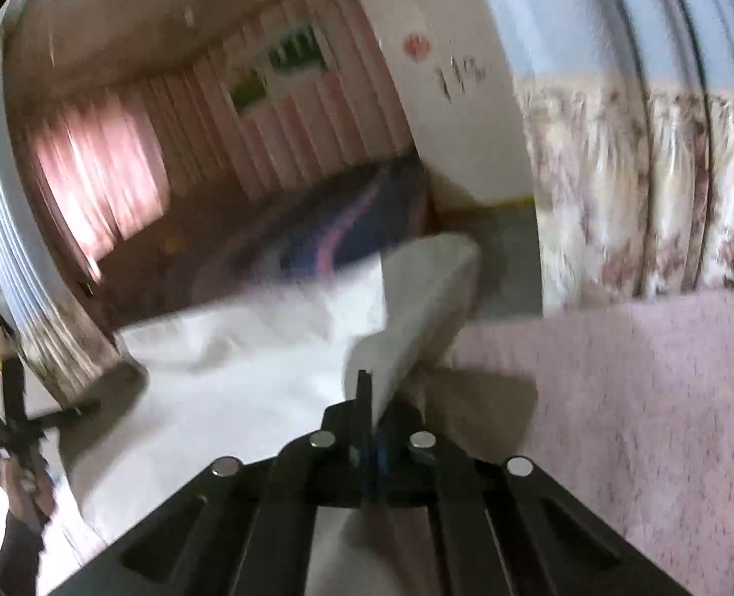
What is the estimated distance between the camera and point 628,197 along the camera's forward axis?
0.205 metres

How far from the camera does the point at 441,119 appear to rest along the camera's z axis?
6.502 ft

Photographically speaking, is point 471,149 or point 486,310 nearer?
point 486,310

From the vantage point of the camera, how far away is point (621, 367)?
0.678 feet

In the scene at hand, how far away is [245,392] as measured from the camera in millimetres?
276

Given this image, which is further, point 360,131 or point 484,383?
point 360,131

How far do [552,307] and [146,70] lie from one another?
3840 mm

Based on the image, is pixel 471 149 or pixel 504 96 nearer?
pixel 504 96

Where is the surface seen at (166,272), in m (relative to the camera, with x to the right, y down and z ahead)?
(-1.619, -0.200, 2.150)

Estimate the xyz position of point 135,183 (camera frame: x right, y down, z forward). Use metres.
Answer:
(-2.140, -1.046, 2.160)

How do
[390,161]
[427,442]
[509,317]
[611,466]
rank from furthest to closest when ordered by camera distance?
[390,161] > [509,317] > [611,466] > [427,442]

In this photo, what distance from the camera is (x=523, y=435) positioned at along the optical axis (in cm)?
20.9

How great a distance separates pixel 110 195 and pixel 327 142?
2.172 meters

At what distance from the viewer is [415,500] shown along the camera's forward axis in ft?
0.217

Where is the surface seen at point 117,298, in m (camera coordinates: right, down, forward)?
(-1.983, 0.011, 1.907)

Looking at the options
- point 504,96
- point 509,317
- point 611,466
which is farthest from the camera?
point 504,96

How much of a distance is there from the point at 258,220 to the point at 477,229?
1.698 meters

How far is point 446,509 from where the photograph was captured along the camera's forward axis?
0.178 ft

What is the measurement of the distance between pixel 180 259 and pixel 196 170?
1.261 meters

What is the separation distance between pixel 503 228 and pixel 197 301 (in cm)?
205.5

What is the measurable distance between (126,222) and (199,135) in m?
1.454

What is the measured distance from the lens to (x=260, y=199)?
3.329 m

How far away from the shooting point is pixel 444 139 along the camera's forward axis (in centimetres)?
207.0
